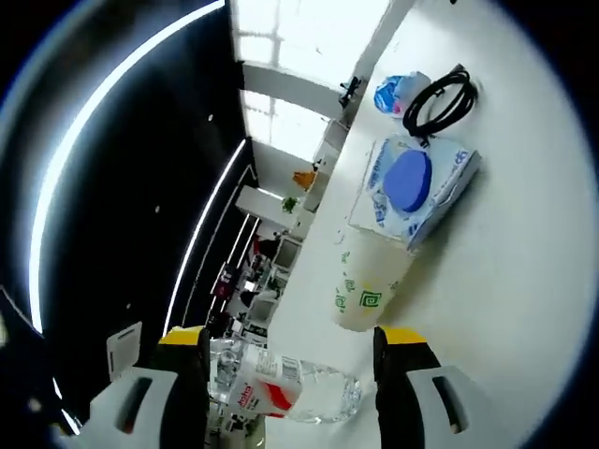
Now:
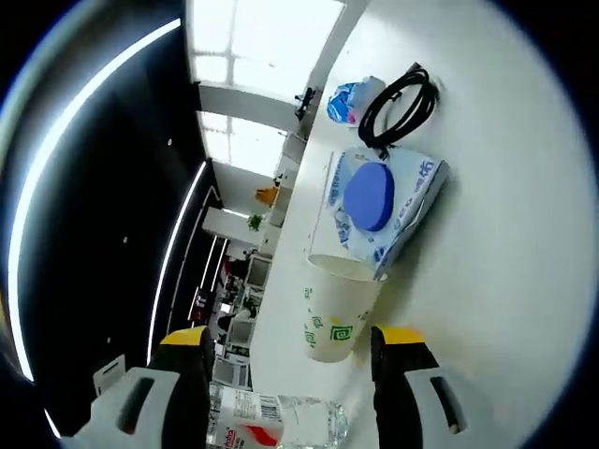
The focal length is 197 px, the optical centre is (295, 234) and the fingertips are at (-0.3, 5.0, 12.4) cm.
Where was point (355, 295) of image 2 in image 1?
[388, 263]
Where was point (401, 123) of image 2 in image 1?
[442, 116]
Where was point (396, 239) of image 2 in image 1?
[430, 215]
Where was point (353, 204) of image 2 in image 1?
[392, 186]
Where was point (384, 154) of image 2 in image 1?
[425, 143]
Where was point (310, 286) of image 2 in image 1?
[348, 250]
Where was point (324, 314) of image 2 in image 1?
[357, 278]
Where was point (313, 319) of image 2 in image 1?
[346, 282]
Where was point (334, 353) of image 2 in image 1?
[360, 321]
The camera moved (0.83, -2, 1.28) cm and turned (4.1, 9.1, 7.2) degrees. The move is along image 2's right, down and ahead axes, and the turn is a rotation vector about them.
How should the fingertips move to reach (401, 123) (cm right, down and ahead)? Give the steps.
Match in image 1: (442, 116)
Lens distortion: too large to triangulate
Depth by eye ≈ 15.2 cm
Right of the camera ≈ 10.5 cm
Down from the camera ≈ -11.0 cm
From the fingertips = (right, down, depth) - fingertips = (10.5, -11.0, 15.2) - (-0.3, 5.0, 12.4) = (10.8, -16.0, 2.8) cm
Between the fingers? no
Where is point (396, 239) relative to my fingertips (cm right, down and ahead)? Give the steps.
Match in image 1: (430, 215)
Lens distortion: too large to triangulate
Depth by eye ≈ 13.0 cm
Right of the camera ≈ 7.3 cm
Down from the camera ≈ 0.4 cm
From the fingertips = (right, down, depth) - fingertips = (7.3, 0.4, 13.0) - (-0.3, 5.0, 12.4) = (7.6, -4.6, 0.6) cm
Between the fingers? no
